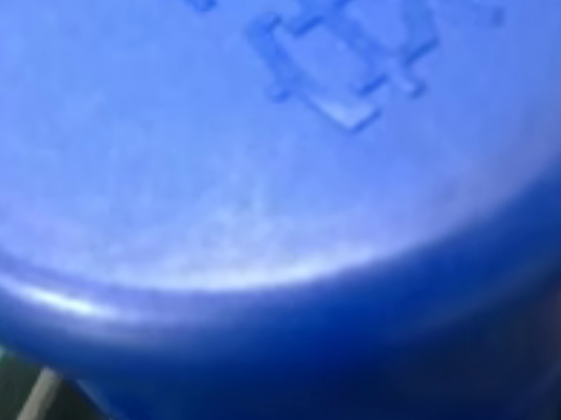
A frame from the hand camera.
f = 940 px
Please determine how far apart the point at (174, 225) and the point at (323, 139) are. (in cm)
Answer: 0.9 centimeters
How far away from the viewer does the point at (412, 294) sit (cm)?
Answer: 4.5 centimeters
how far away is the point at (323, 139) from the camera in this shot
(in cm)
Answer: 4.8 centimeters
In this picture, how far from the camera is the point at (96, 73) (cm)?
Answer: 5.2 centimeters
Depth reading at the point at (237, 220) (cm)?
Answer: 4.7 centimeters
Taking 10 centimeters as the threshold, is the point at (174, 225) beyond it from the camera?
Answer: no
